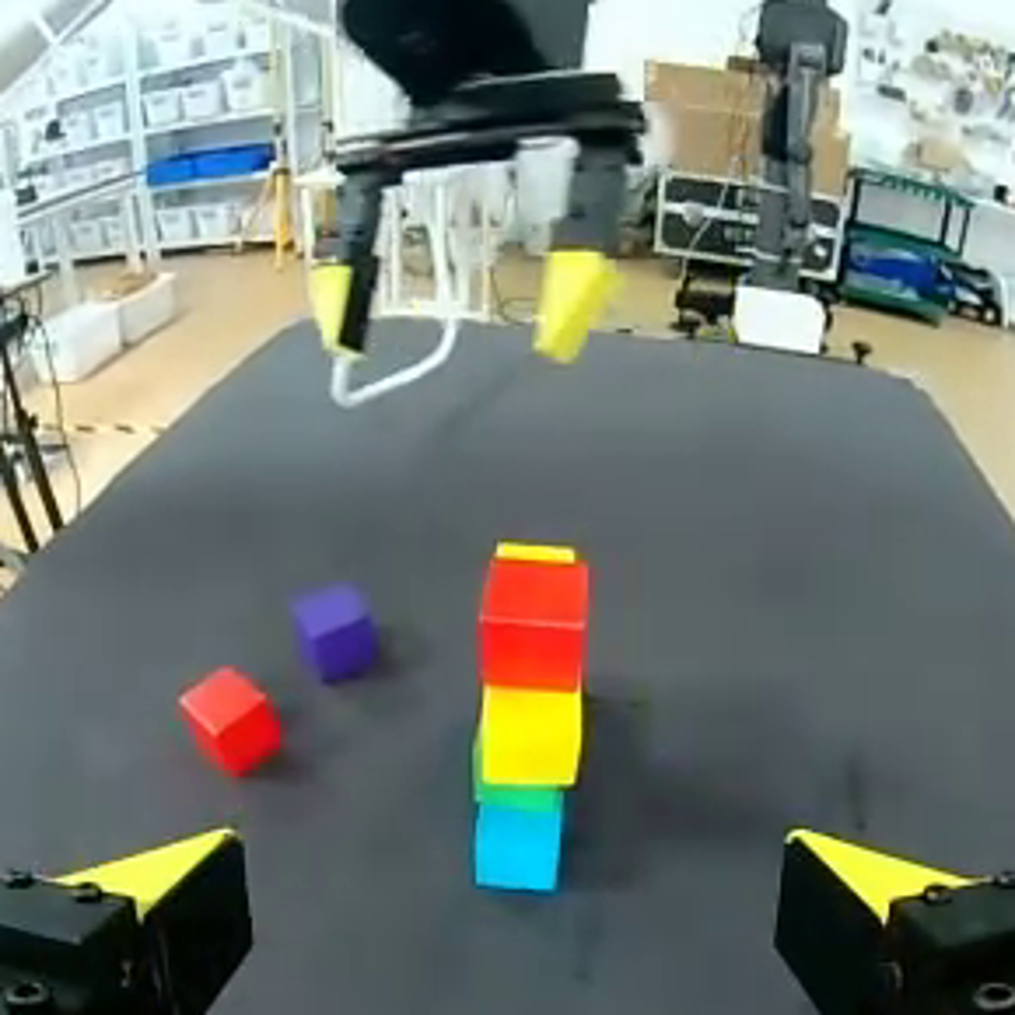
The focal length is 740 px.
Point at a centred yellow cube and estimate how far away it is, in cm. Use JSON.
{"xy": [530, 729], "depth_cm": 22.8}
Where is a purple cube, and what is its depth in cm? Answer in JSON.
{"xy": [334, 624], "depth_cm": 33.5}
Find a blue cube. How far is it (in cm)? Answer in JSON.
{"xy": [523, 838], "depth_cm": 25.4}
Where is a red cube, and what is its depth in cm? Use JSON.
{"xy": [232, 722], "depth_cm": 28.7}
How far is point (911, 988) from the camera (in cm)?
6.3
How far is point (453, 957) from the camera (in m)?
0.241
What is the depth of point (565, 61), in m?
0.236
